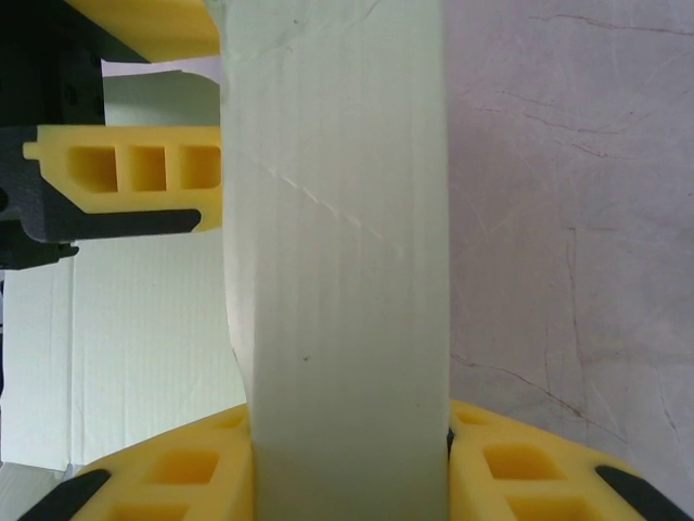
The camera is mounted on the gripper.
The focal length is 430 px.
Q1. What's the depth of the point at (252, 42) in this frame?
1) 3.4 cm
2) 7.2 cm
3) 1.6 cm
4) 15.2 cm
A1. 2)

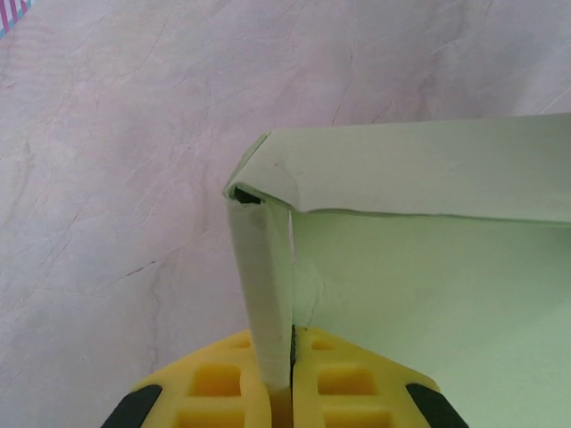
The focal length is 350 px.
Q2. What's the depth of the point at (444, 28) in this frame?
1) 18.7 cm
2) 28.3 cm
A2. 1)

